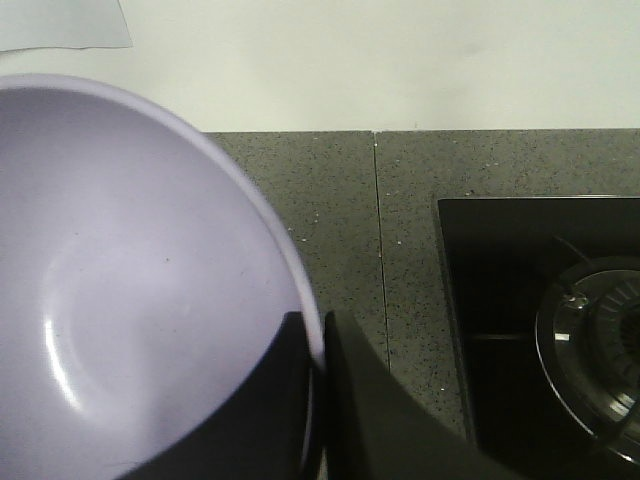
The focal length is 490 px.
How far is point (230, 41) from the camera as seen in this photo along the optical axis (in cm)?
48.0

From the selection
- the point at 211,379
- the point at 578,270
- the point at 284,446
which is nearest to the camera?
the point at 284,446

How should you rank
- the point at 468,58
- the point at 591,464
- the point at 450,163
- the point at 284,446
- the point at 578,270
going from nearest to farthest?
the point at 284,446 < the point at 591,464 < the point at 578,270 < the point at 468,58 < the point at 450,163

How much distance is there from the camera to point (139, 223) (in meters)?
0.154

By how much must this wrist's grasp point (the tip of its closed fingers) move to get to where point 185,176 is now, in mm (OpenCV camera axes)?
(-38, -43, 19)

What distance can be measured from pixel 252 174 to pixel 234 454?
482 mm

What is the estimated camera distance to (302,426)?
0.074 metres

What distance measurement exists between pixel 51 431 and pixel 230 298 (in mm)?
69

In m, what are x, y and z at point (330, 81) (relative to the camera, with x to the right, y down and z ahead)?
(0.011, -0.147, 0.515)

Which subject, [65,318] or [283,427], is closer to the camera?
[283,427]

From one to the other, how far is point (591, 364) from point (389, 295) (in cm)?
16.2

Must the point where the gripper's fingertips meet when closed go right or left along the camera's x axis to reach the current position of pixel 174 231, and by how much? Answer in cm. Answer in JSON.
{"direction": "left", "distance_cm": 4.4}

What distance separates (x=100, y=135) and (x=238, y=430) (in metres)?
0.096

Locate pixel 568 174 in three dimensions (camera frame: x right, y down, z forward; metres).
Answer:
(0.256, -0.050, 0.516)

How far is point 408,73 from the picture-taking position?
50.5cm

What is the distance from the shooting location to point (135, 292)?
6.36 inches

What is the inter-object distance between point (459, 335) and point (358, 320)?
0.277 ft

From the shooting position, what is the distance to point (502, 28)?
0.464 meters

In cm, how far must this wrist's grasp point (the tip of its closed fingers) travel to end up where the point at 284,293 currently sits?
2.3

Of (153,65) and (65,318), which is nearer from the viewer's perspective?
(65,318)

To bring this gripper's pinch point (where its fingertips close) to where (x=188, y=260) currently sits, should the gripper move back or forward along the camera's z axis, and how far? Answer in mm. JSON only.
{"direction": "forward", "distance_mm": 33}

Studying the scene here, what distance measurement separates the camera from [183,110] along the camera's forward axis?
0.552 metres

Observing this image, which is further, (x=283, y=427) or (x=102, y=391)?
(x=102, y=391)

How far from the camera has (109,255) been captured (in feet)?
0.525

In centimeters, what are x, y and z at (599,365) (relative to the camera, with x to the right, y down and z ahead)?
(20.6, 10.5, 37.0)

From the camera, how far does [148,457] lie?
15.4cm

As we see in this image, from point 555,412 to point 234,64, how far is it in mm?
418
